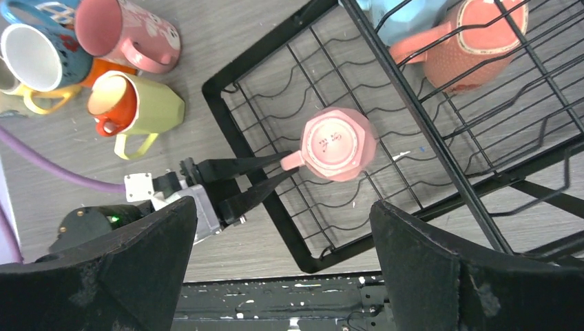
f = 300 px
Pick the one farther from the gripper's fingertips: the blue-patterned mug @ <47, 60> or the light blue cup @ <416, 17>?
blue-patterned mug

Looking at this image, which object is farther from the gripper's fingertips: the pink mug @ <335, 153> or the orange mug @ <112, 103>?
orange mug

